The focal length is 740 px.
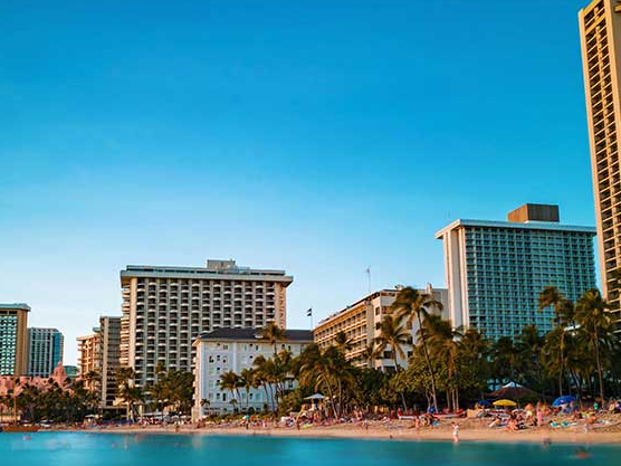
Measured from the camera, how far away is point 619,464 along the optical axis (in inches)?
1297

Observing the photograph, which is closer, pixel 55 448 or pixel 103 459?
pixel 103 459

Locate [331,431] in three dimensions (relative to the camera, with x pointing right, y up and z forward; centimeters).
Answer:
(211, -2051, 7578)

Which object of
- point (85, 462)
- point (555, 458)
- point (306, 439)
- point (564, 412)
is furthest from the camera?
point (306, 439)

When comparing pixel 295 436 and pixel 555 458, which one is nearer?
pixel 555 458

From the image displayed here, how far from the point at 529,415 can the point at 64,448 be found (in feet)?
141

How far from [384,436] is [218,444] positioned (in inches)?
626

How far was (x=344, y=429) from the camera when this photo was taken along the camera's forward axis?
75.7m

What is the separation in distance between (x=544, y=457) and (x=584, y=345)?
1307 inches

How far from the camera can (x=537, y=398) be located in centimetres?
7234

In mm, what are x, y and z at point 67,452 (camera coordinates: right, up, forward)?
(-21162, -19068, 63548)

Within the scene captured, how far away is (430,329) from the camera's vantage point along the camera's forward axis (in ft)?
236

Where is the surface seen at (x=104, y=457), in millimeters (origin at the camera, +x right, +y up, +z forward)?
(-15198, -16554, 53823)

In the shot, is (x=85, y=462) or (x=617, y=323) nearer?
(x=85, y=462)

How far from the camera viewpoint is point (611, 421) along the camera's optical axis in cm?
4981

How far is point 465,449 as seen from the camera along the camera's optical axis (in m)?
46.1

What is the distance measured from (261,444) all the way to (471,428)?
18.6 metres

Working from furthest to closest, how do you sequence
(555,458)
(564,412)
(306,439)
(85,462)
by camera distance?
(306,439) → (564,412) → (85,462) → (555,458)

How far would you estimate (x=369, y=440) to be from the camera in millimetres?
62572

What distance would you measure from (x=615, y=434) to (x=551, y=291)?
28.7 m

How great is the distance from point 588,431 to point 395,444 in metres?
13.9

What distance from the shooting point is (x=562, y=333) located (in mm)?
67238

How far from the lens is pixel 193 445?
68.6 meters
